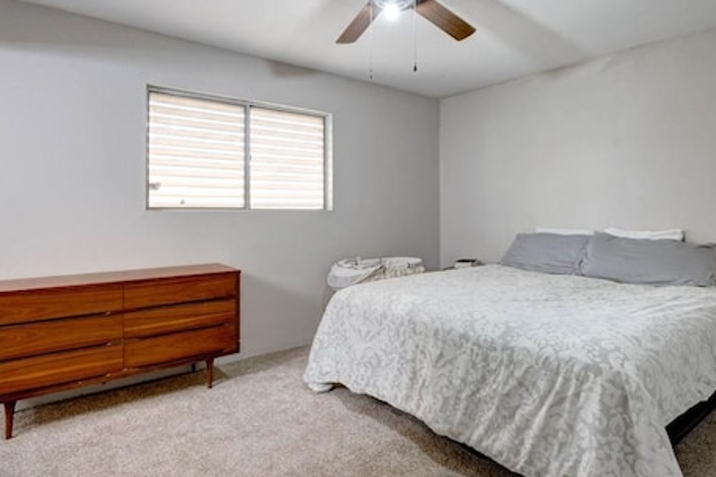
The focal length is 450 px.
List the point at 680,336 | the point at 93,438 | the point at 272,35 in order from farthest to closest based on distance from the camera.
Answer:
1. the point at 272,35
2. the point at 93,438
3. the point at 680,336

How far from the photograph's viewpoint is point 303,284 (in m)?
3.89

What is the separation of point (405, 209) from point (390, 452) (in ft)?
8.80

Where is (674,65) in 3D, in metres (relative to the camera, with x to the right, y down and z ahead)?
(2.25, -1.23, 2.88)

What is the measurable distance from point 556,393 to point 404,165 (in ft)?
10.2

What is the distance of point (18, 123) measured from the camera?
2758 mm

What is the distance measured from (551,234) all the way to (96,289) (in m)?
3.19

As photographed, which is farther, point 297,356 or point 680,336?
point 297,356

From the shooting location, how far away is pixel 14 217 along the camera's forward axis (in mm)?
2786

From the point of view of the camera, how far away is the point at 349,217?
4.12m

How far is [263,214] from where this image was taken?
3.67 meters

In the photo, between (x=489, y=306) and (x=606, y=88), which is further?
(x=606, y=88)

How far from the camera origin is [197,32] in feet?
10.0

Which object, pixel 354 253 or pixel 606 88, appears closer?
pixel 606 88

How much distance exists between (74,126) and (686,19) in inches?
154

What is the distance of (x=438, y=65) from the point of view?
357 centimetres

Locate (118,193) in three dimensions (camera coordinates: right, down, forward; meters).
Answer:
(-1.55, -0.31, 3.08)

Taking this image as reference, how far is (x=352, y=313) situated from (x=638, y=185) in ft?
7.72

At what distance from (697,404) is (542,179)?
2.24 m

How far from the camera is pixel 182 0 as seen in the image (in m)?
2.59

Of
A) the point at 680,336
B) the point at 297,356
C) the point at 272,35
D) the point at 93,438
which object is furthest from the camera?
the point at 297,356

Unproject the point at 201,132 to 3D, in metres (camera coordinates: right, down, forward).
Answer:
(-1.16, -0.81, 3.45)

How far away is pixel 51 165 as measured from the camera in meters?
2.86
